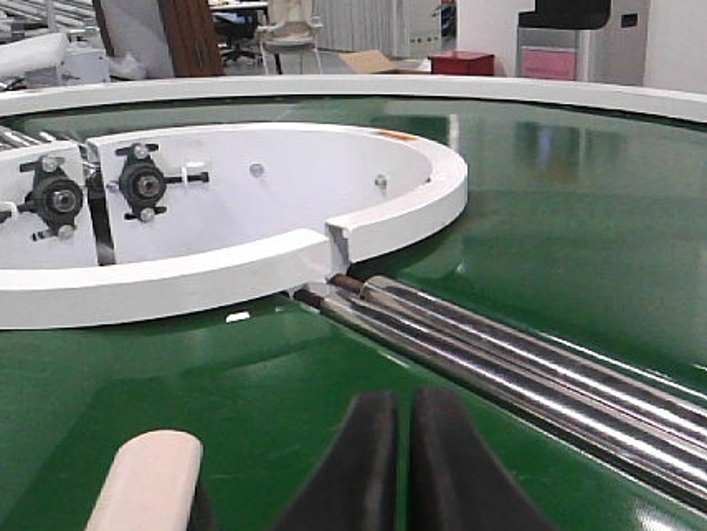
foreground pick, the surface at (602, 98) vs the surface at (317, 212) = the surface at (317, 212)
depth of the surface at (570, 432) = 45.8 cm
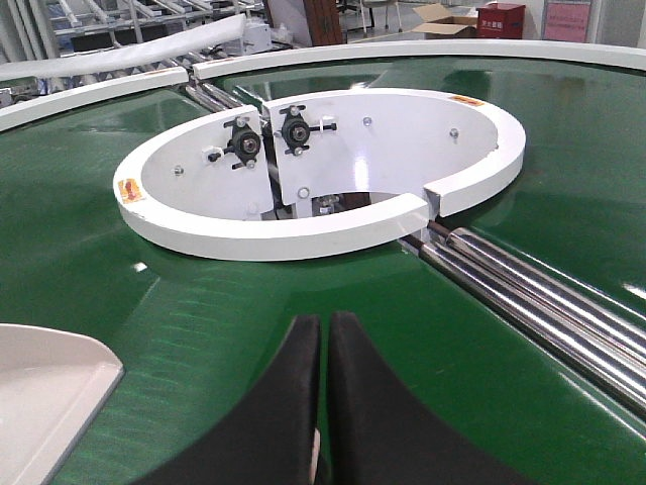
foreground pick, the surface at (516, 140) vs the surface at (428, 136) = the surface at (516, 140)
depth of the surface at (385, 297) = 50.1 cm
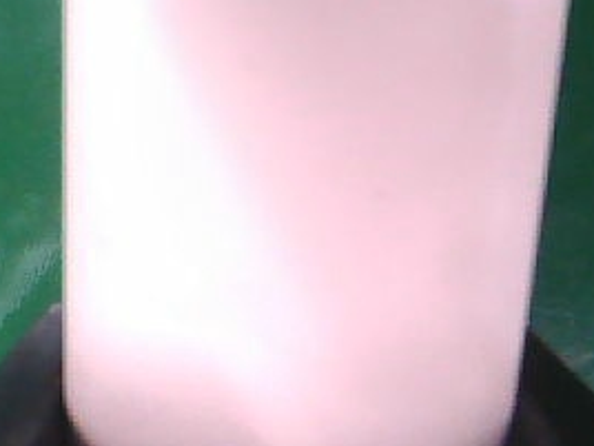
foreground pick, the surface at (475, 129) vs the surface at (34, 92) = the surface at (475, 129)
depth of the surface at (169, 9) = 8.3 cm
